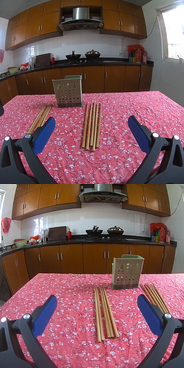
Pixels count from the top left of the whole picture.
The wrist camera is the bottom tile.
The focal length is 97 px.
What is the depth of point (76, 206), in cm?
157.4
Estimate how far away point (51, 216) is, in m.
1.73
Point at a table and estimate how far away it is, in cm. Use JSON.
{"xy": [66, 286], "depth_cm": 43.7}
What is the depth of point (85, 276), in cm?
53.5
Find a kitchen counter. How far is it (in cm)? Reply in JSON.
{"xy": [82, 241], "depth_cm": 143.4}
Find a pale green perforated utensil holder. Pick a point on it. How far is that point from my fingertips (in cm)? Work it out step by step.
Where the fingertips would meet: at (97, 294), depth ~ 13.1 cm
Pale green perforated utensil holder: at (126, 272), depth ~ 39.2 cm
Ahead = object depth - fingertip depth = 39.2 - 13.1 = 26.1 cm
Right of the fingertips ~ 11.9 cm
Down from the fingertips ~ -2.0 cm
Straight-line distance = sqrt(ahead**2 + right**2 + down**2) = sqrt(26.1**2 + 11.9**2 + (-2.0)**2) = 28.8 cm
